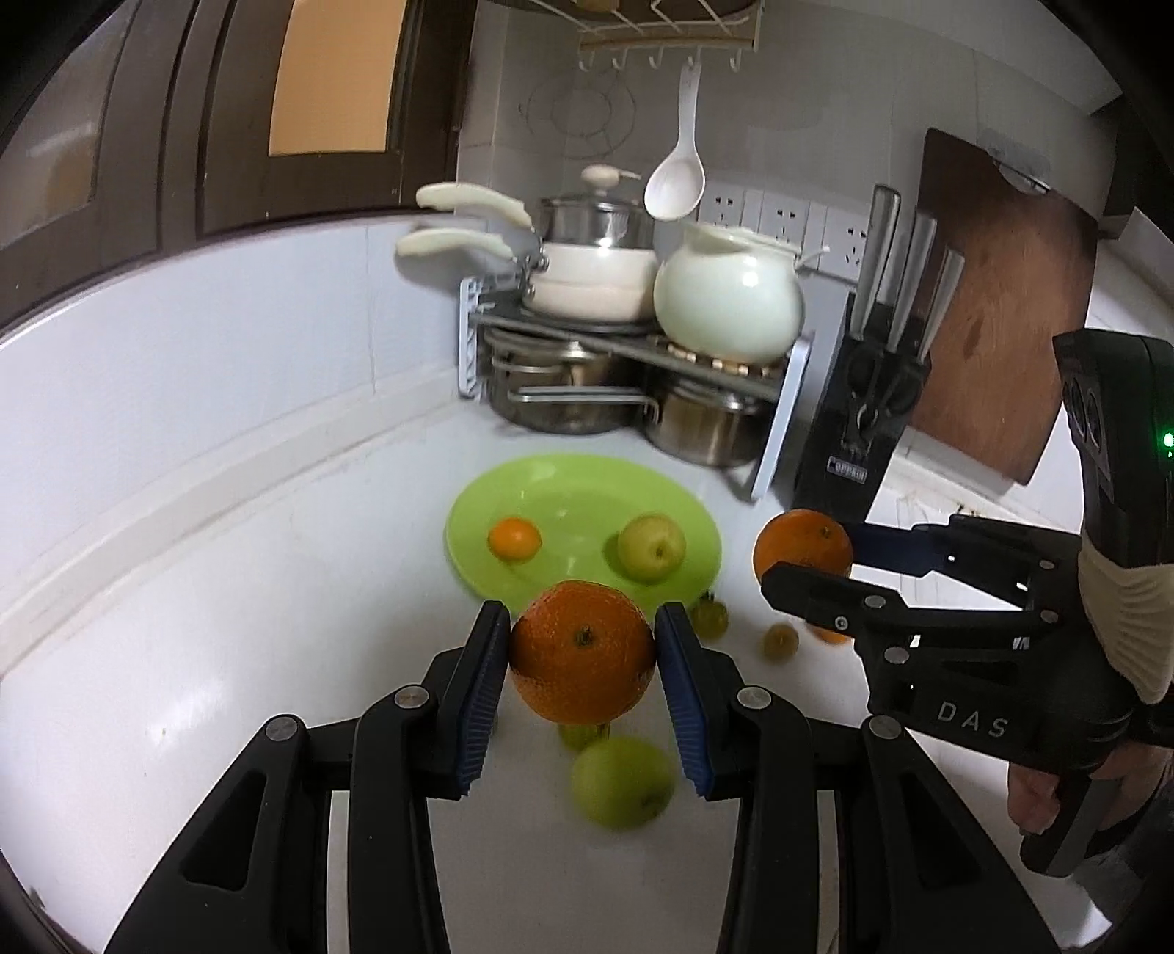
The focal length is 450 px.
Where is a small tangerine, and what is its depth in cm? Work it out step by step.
Position in the image: (514, 539)
Endpoints: (497, 523), (532, 558)
Size in the image = √((532 − 497)² + (558 − 523)²) = 49 px
Actual size ≈ 3.6 cm
Distance from the camera = focal length × actual size ÷ size in the image = 450 × 3.6 ÷ 49 = 33.1 cm
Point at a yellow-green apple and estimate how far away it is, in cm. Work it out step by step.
Position in the image: (651, 547)
Endpoints: (618, 560), (685, 537)
Size in the image = √((685 − 618)² + (560 − 537)²) = 71 px
Actual size ≈ 5.1 cm
Distance from the camera = focal length × actual size ÷ size in the image = 450 × 5.1 ÷ 71 = 32.3 cm
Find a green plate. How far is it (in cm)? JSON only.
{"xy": [573, 478], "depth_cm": 43.9}
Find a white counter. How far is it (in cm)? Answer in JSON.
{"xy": [221, 624], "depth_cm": 24.8}
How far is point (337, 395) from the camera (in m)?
0.44
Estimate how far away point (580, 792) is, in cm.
17.7
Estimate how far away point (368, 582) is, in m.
0.31
